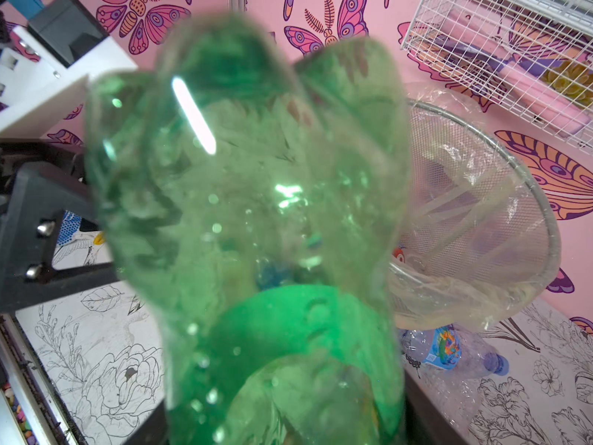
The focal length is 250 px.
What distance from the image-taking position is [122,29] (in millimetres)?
529

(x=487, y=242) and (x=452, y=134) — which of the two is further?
(x=452, y=134)

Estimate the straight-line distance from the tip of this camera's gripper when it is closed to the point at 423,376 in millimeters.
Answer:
450

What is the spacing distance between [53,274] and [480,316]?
10.88 inches

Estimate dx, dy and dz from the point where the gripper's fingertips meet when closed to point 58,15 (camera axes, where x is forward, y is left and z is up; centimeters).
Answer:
(3.7, 13.0, 15.5)

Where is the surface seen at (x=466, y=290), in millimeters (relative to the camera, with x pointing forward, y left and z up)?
(192, -128, -48)

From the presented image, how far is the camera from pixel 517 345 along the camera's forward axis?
1.632ft

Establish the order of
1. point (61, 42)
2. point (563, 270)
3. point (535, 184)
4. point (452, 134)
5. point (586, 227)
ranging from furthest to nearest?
point (563, 270)
point (586, 227)
point (452, 134)
point (535, 184)
point (61, 42)

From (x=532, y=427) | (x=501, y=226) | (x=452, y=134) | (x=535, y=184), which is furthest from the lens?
(x=532, y=427)

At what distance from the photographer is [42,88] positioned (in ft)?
0.44

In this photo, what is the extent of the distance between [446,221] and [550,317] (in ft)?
1.28

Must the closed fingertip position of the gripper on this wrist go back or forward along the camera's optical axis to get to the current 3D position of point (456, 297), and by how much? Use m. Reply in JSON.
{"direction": "forward", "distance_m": 0.096}

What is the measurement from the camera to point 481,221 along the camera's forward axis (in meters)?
0.34

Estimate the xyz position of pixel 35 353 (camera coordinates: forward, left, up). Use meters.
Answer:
(0.359, 0.378, -0.177)

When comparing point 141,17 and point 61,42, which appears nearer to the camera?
point 61,42

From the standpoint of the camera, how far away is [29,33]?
131 millimetres

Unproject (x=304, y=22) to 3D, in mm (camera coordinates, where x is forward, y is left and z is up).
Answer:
(596, -18, 450)

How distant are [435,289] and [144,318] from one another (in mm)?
422

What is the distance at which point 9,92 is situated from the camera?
14.1 cm

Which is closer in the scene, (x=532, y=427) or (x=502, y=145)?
(x=502, y=145)

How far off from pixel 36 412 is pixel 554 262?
616 mm

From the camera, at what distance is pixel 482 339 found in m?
0.49

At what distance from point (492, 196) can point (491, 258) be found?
0.08 metres

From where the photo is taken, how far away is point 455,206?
1.244 feet

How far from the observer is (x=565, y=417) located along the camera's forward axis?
1.458 feet

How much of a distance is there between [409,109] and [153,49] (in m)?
0.62

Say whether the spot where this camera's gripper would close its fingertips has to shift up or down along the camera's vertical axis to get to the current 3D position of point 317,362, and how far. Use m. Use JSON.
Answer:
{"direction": "up", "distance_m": 0.025}
